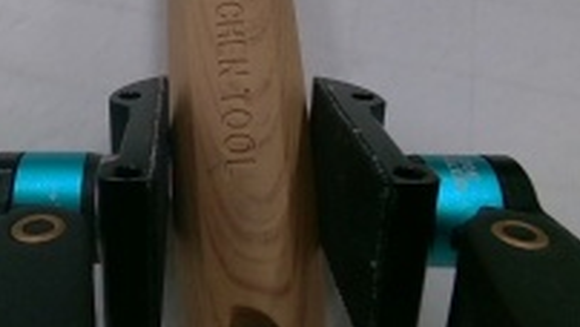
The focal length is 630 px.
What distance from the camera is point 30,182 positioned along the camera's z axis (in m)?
0.07

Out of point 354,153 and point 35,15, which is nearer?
point 354,153

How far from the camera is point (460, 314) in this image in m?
0.07

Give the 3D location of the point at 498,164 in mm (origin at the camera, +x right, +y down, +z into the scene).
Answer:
(25, 0, 82)

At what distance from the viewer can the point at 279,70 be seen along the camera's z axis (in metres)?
0.09

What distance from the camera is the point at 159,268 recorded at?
0.243 feet

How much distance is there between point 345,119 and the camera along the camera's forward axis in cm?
8.3

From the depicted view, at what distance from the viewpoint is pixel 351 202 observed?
8.0 centimetres

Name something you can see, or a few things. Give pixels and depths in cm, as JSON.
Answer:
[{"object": "wooden handle", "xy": [234, 70], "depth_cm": 9.0}]

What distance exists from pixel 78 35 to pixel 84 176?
5.7 centimetres

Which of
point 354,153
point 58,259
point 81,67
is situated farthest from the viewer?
point 81,67

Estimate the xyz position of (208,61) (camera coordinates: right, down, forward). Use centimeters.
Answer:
(-1.2, -1.5, 9.1)

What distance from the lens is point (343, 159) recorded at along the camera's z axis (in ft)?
0.27

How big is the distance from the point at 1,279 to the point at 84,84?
6.8 cm

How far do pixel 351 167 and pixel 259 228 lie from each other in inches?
0.56

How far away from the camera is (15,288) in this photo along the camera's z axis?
2.14 inches

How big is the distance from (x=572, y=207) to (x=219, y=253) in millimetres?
72

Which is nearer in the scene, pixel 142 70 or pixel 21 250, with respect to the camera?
pixel 21 250
